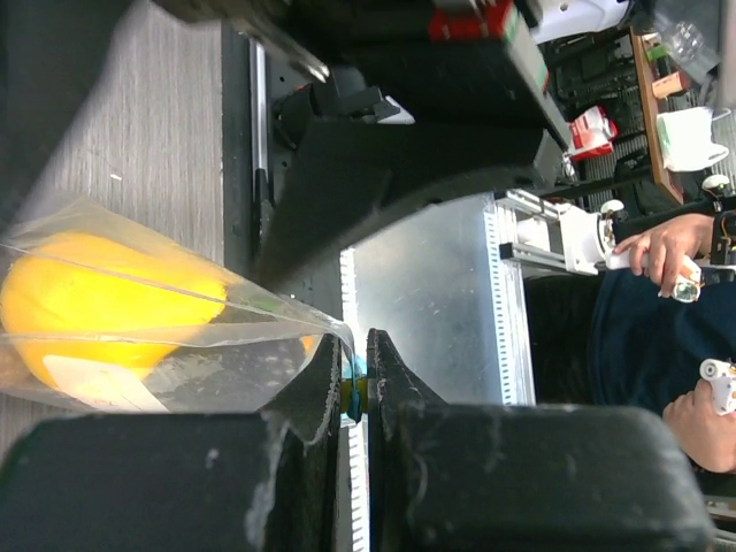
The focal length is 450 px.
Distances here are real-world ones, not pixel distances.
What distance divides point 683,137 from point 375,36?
3018 millimetres

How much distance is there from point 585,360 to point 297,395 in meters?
0.967

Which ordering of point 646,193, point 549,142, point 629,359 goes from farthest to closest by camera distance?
point 646,193
point 629,359
point 549,142

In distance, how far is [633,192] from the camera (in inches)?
121.47

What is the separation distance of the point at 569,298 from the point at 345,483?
705mm

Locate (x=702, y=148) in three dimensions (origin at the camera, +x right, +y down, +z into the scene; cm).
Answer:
(181.8, -70.8, 243.7)

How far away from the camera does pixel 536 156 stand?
0.130 meters

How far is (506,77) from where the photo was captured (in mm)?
111

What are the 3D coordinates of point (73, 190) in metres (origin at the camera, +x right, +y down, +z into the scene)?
(-0.229, -0.068, 0.345)

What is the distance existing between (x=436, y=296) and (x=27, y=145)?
0.600 meters

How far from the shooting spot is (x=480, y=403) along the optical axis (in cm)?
70.9

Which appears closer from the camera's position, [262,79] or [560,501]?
[560,501]

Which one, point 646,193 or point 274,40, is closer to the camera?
point 274,40

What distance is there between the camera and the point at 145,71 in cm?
40.0

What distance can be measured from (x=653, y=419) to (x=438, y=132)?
0.431ft

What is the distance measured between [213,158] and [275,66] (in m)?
0.143

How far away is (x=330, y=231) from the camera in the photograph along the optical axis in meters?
0.168

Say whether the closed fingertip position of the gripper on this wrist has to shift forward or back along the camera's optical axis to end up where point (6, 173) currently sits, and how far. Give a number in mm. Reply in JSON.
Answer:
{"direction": "back", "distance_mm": 52}

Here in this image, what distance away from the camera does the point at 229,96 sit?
0.474 metres

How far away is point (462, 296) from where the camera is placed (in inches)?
28.28

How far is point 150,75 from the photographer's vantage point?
40.3 centimetres

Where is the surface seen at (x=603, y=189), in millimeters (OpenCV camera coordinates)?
(1573, -601, 3015)

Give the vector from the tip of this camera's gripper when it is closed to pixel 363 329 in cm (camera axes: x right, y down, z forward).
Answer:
(-0.3, 4.4, 40.0)

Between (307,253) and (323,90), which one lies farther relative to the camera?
(323,90)

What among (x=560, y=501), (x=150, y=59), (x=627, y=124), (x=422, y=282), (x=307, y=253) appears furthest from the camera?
(x=627, y=124)

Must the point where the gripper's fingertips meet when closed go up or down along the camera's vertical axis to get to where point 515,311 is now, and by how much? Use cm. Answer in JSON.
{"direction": "down", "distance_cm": 4.2}

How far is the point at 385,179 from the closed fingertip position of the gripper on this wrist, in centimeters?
5.4
